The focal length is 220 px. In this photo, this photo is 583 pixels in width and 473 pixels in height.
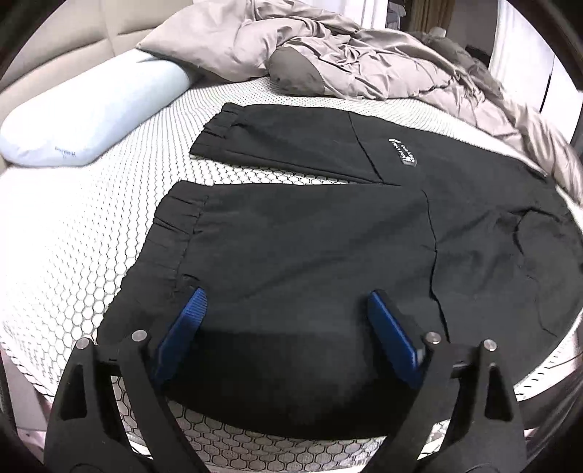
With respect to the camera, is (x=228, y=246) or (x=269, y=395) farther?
(x=228, y=246)

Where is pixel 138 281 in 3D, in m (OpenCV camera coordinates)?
(-0.105, 0.036, 0.133)

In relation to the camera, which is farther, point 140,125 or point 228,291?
point 140,125

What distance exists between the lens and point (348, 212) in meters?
0.19

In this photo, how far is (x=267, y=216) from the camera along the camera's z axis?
182 mm

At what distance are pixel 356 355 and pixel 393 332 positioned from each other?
0.112 ft

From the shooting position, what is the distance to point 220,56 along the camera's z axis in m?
0.43

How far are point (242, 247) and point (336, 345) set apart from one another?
0.308 feet

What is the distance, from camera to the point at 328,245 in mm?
167

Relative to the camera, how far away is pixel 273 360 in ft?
0.38

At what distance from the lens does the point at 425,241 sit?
178 mm

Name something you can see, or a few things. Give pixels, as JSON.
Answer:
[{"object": "white logo", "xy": [403, 152]}, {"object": "blue pillow", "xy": [84, 124]}, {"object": "mattress", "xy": [91, 237]}]

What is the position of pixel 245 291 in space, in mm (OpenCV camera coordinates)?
(-26, 40, 142)

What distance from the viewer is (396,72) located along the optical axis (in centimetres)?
51.1

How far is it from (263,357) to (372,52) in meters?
0.88

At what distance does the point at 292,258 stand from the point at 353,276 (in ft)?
0.15

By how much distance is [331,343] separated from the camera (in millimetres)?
122
